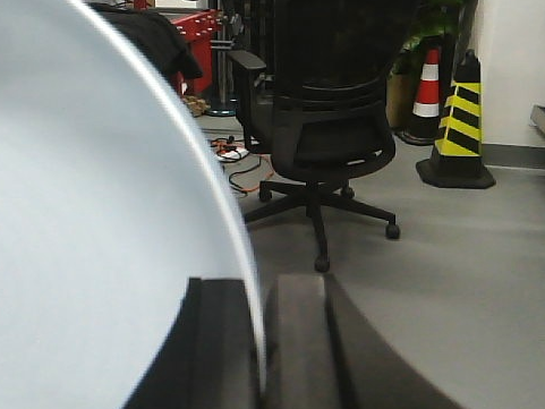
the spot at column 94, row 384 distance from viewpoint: 15 centimeters
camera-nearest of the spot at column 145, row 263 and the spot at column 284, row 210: the spot at column 145, row 263
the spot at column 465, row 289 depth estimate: 188 centimeters
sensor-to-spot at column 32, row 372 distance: 15 centimeters
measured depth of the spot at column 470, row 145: 262 centimeters
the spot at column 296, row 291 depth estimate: 10 centimeters
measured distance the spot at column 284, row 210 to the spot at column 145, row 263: 202 centimeters
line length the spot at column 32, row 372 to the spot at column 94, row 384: 2 centimeters
